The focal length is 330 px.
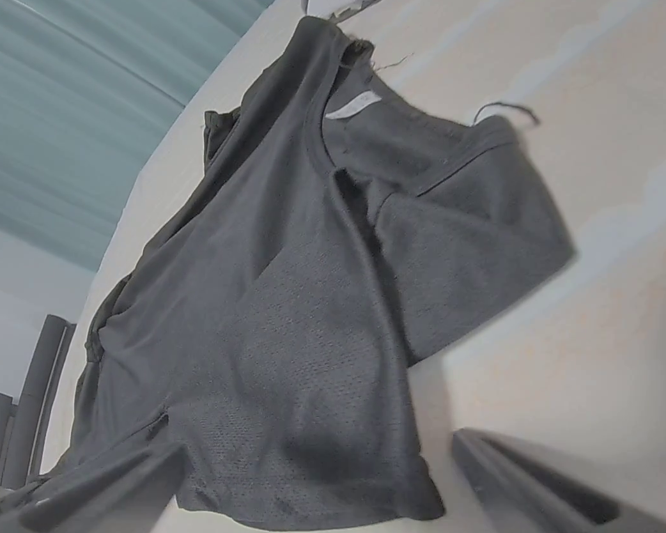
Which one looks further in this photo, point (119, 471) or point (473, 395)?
point (473, 395)

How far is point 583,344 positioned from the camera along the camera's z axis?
72mm

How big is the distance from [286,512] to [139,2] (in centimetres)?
171.8

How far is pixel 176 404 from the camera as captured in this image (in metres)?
0.187

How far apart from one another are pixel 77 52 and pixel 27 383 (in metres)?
1.947

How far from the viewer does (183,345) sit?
224mm

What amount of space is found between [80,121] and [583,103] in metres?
2.002

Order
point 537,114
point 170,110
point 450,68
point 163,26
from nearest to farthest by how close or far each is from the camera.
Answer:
1. point 537,114
2. point 450,68
3. point 163,26
4. point 170,110

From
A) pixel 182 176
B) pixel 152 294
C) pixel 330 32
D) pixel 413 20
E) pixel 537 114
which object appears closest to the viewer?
pixel 537 114

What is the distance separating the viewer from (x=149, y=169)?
3.374 feet

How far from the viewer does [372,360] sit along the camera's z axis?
0.104 m

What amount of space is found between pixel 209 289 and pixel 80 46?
5.590ft

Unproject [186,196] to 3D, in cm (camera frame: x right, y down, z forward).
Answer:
(-19.6, -9.5, 41.3)

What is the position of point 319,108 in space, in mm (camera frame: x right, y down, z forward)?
(-9, -113, 223)

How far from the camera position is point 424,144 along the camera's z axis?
0.139 metres

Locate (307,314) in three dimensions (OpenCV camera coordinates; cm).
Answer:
(-1.0, 1.9, 12.8)

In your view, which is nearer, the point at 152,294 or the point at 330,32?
the point at 330,32

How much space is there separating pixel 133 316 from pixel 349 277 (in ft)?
1.087

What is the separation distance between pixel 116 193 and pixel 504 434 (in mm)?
2192

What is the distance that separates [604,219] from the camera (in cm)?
8.0

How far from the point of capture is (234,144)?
290 millimetres

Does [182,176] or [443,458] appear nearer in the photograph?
[443,458]

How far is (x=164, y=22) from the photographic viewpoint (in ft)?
3.681
